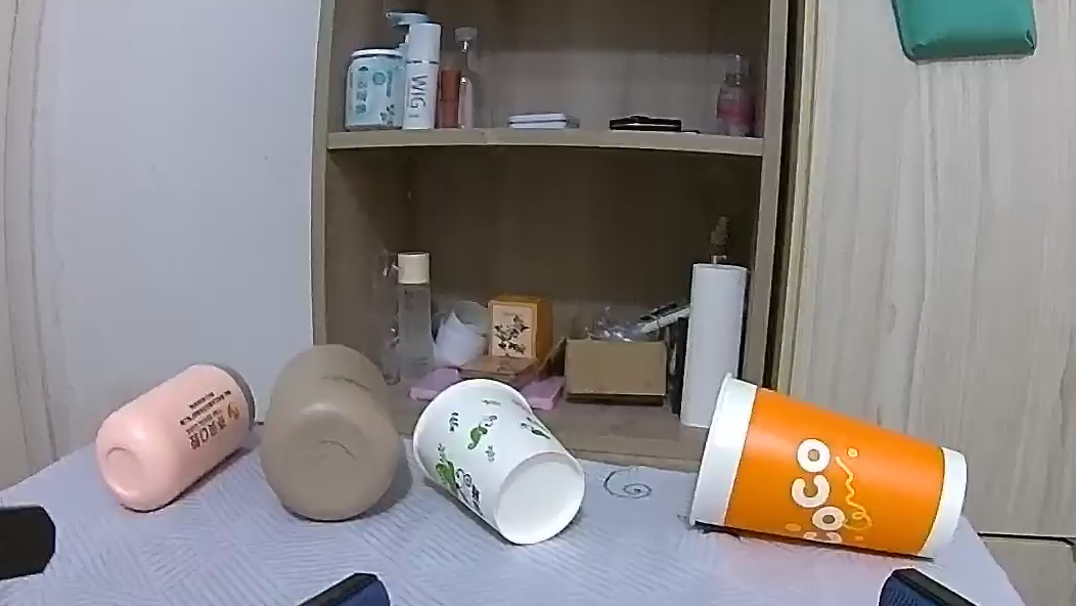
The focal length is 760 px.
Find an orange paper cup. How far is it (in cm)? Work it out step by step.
Location: (785, 466)
Edges: (818, 541), (847, 418)
Apparent span = sqrt((847 - 818)^2 + (541 - 418)^2) = 126 px
Real span: about 6.5 cm
Depth = focal length * real span / apparent span = 760 * 6.5 / 126 = 39.2 cm
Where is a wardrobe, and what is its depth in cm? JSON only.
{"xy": [1024, 249], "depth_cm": 63.8}
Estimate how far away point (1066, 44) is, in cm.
57.8
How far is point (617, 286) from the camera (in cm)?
103.7
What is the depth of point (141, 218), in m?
1.145
